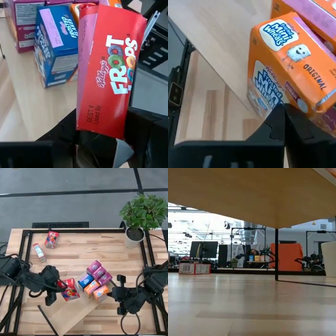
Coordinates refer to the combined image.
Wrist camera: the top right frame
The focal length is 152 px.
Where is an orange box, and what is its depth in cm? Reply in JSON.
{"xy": [298, 69], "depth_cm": 8.7}
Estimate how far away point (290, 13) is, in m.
0.11
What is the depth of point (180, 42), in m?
1.41
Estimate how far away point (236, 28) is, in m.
0.26
